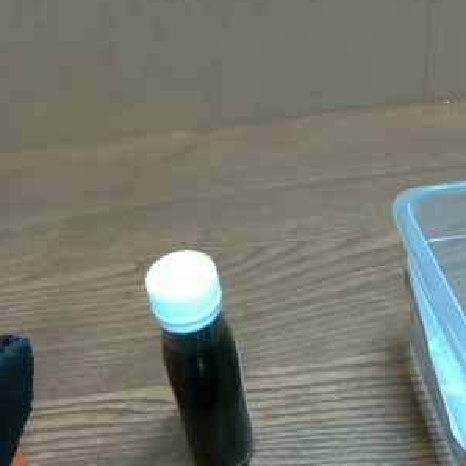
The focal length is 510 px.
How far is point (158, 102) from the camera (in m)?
0.60
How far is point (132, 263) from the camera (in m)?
0.40
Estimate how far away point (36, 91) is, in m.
0.58
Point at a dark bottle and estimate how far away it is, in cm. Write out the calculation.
Location: (183, 277)
Opposite edges: (167, 368), (237, 351)
Size in pixels = √((237 − 167)² + (368 − 351)²) = 72 px
Real size ≈ 3.0 cm
Depth = focal length × real size / size in pixels = 510 × 3.0 / 72 = 21.2 cm
